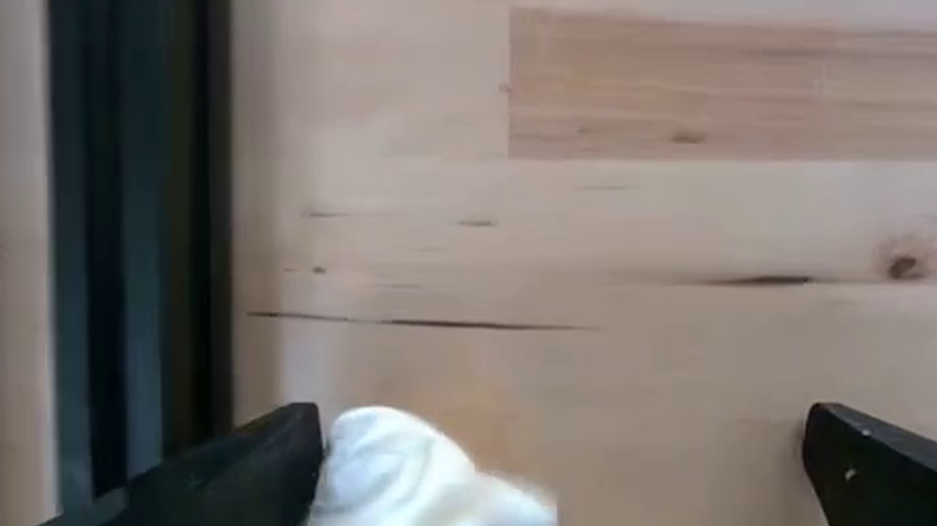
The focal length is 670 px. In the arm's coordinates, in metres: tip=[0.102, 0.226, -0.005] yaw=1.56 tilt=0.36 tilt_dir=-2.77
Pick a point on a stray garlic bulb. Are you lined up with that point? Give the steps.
Stray garlic bulb: at (409, 504)
Where the gripper would land: (576, 431)
Gap right in the image ≈ -0.027 m
Gap up in the image ≈ -0.010 m
Image right, in the arm's axes = (cos(yaw), sin(yaw)) = (cos(1.56), sin(1.56)) = (0.011, 1.000)
Image up, in the arm's axes = (-sin(yaw), cos(yaw)) = (-1.000, 0.011)
Move = gap right × image right + gap up × image up = -0.027 × (0.011, 1.000) + (-0.010) × (-1.000, 0.011) = (0.010, -0.027) m
New position = tip + move = (0.102, 0.226) + (0.010, -0.027) = (0.112, 0.199) m
Distance to move = √(0.010² + (-0.027)²) = 0.029 m
Lined up (within 0.02 m)? 0.029 ≥ 0.02, so no
